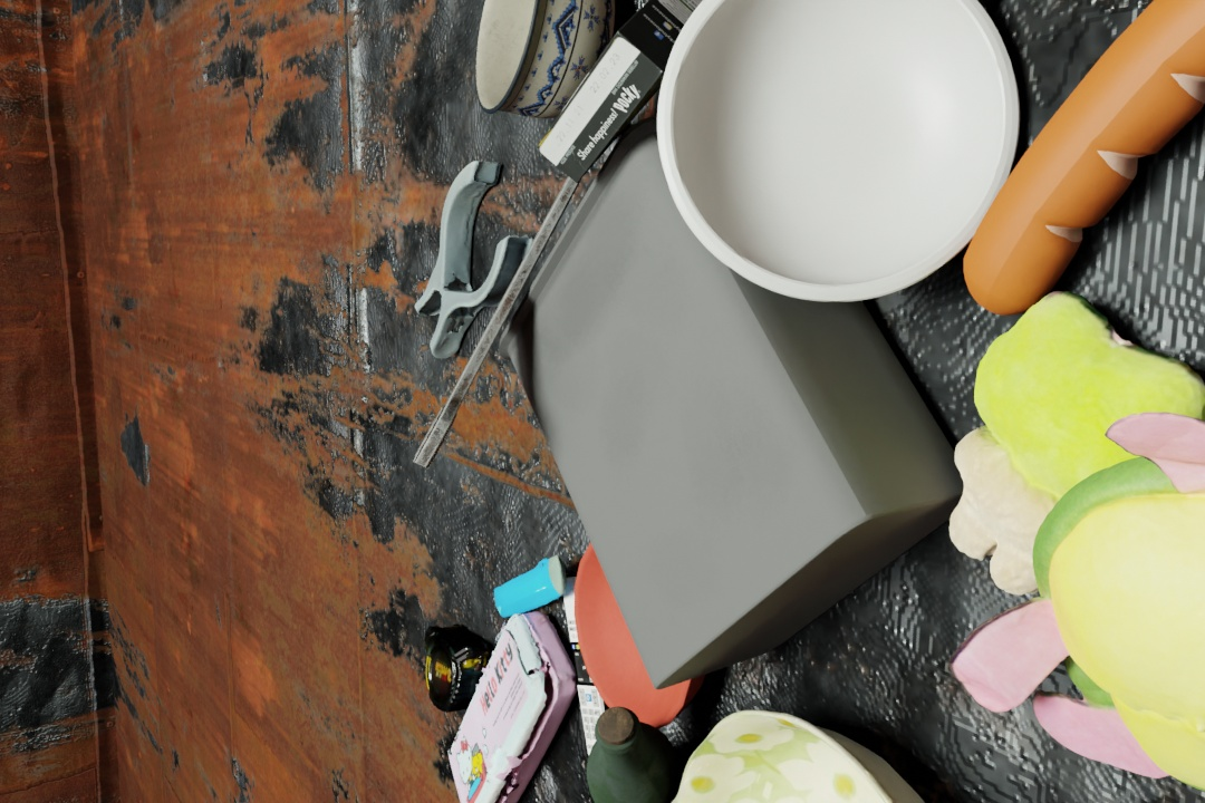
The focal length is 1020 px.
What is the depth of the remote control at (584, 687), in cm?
71.1
